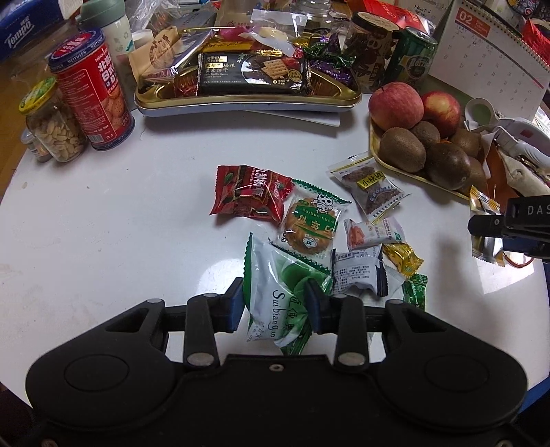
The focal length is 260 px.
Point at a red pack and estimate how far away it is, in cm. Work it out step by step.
Location: (247, 191)
Opposite edges: (215, 188), (285, 197)
Apparent size = √((285 − 215)² + (197 − 188)²) = 71 px
True size ≈ 7.1 cm
Depth = focal length × true size ÷ apparent size = 260 × 7.1 ÷ 71 = 26.0 cm
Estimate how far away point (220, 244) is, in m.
0.25
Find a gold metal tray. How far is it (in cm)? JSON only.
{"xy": [375, 140], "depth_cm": 32.0}
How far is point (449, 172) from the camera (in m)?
0.25
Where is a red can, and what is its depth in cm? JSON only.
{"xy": [111, 123], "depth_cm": 25.8}
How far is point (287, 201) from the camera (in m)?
0.25
